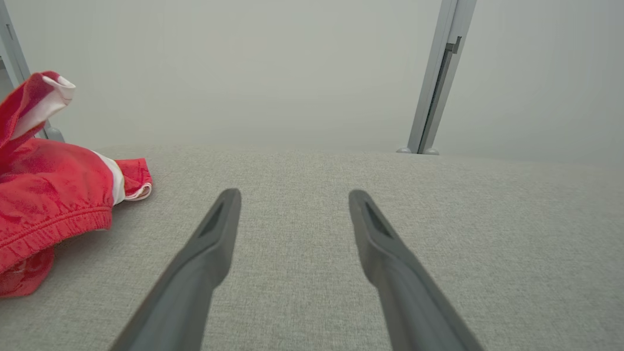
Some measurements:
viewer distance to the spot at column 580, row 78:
63 centimetres
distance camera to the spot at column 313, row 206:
30 centimetres
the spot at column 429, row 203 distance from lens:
31 centimetres
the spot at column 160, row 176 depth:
34 centimetres
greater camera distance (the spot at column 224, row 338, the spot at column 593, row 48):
the spot at column 593, row 48
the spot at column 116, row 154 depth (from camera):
41 centimetres
